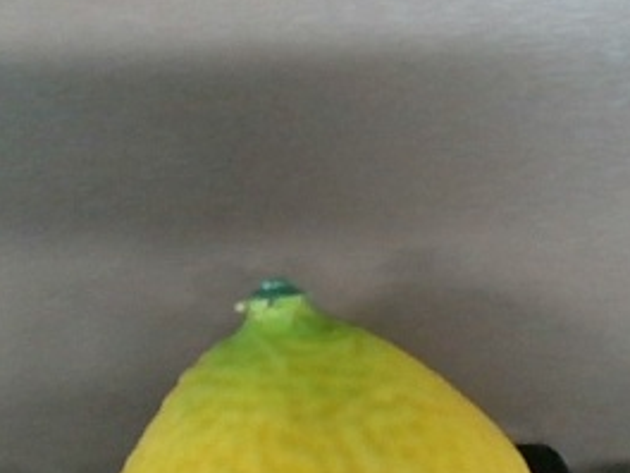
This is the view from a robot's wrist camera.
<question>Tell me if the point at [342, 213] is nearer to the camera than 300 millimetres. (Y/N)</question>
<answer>Y</answer>
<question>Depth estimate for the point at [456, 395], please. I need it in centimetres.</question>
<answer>13.1 centimetres</answer>
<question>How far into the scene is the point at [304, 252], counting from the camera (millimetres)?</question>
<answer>145 millimetres</answer>
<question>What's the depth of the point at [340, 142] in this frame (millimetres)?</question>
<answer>141 millimetres</answer>
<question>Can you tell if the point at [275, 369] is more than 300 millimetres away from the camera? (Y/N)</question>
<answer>N</answer>
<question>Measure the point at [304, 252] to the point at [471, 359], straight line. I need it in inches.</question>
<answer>1.2 inches</answer>
